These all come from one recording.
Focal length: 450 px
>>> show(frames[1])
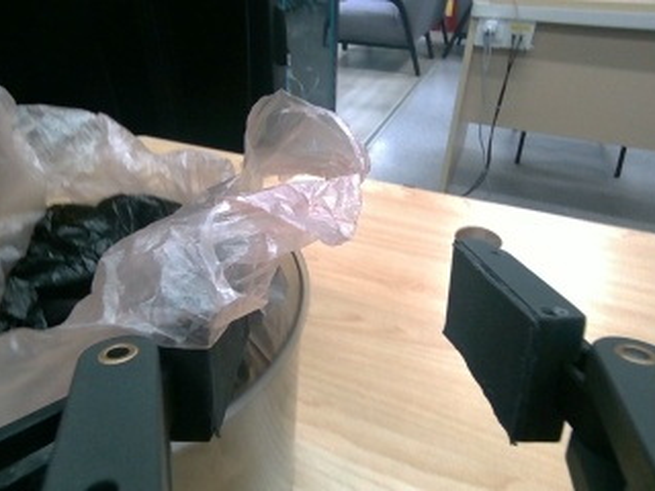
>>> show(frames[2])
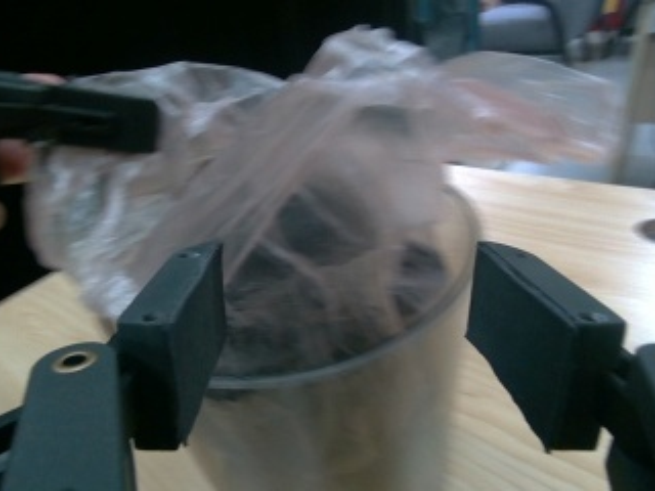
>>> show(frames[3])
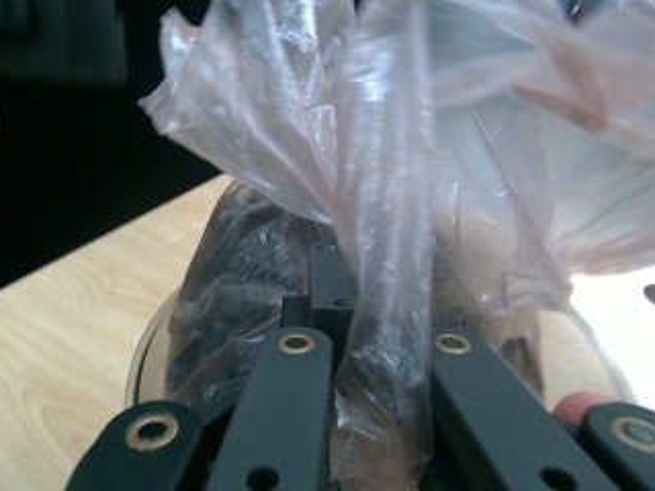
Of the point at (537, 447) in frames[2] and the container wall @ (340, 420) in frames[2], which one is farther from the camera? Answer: The point at (537, 447) in frames[2].
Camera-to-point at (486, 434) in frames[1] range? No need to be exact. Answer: 31 cm.
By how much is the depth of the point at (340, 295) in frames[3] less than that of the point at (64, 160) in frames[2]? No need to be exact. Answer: 9 cm.
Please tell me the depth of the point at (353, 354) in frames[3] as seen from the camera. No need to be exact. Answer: 8 cm.
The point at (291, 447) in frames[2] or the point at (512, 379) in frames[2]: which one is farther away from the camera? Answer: The point at (291, 447) in frames[2].
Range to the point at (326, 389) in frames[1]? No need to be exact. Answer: 33 cm.
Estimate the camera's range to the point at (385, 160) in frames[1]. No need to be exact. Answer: 203 cm.
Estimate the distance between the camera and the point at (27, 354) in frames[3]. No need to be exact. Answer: 36 cm.
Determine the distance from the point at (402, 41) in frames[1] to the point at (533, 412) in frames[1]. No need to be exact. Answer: 319 cm.
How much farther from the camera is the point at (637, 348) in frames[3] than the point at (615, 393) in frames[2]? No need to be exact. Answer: 29 cm.
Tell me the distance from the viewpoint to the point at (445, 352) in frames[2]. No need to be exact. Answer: 17 cm.
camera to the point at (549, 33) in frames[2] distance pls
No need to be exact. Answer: 268 cm.
